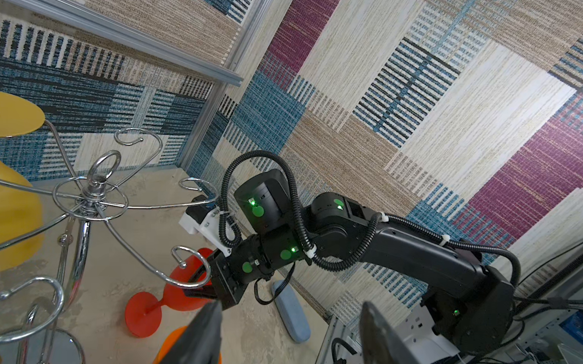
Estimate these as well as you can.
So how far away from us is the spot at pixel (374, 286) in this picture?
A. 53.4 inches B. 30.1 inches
B
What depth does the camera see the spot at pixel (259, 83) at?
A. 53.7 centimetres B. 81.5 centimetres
B
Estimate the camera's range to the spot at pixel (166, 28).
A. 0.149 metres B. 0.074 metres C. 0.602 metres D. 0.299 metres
C
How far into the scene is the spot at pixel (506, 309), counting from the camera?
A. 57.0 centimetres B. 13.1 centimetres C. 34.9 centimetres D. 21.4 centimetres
C
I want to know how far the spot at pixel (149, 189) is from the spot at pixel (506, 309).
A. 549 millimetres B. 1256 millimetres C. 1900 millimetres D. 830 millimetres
D
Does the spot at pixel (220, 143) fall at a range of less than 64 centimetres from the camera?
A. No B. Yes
A
